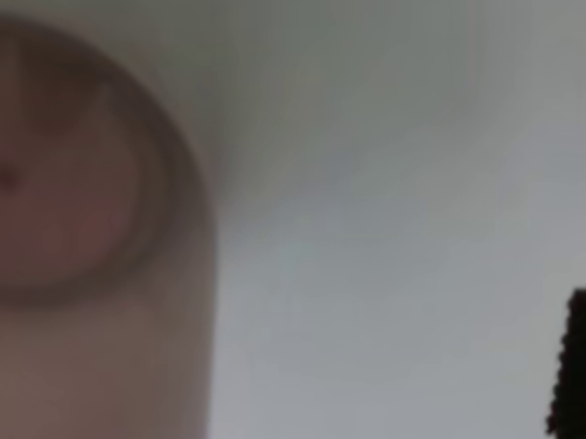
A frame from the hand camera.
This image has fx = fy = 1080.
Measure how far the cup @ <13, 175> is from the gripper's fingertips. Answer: approx 1.8 inches
